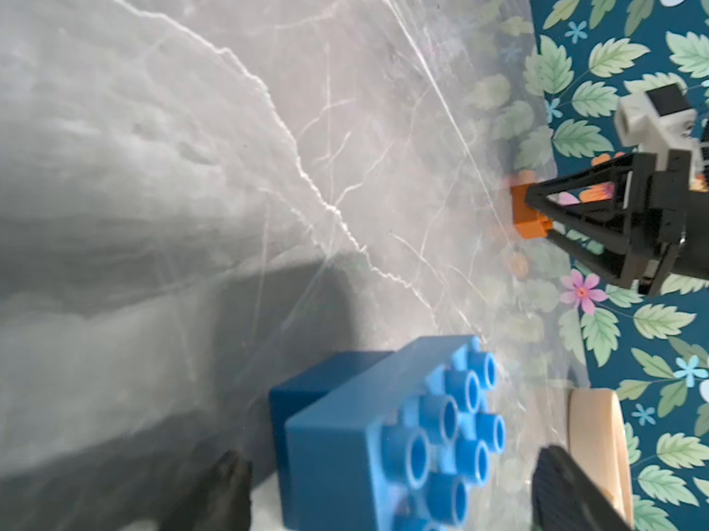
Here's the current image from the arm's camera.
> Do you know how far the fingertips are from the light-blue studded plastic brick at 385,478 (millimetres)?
Around 19 mm.
